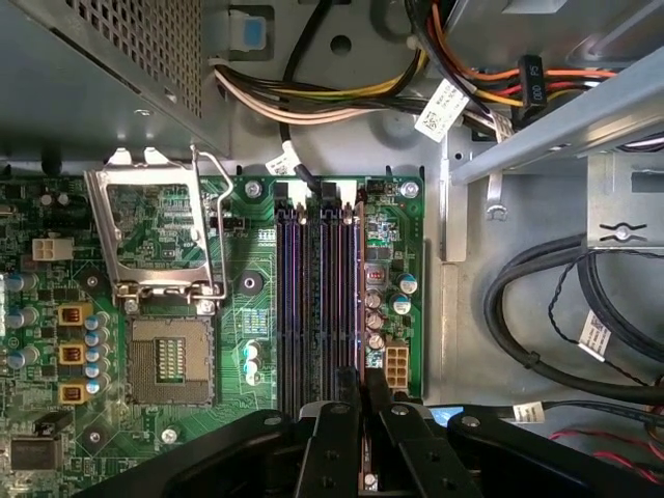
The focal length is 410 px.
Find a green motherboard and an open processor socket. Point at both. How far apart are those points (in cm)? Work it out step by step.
Green motherboard: at (157, 239), depth ~ 19.1 cm
Open processor socket: at (171, 358), depth ~ 19.2 cm
Offset across the image ~ 5.6 cm
Depth offset = 19.2 - 19.1 = 0.1 cm
Straight-line distance = sqrt(offset across the image**2 + depth offset**2) = sqrt(5.6**2 + 0.1**2) = 5.6 cm
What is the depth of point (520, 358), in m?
0.194
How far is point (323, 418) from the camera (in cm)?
11.1
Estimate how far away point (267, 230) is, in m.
0.190
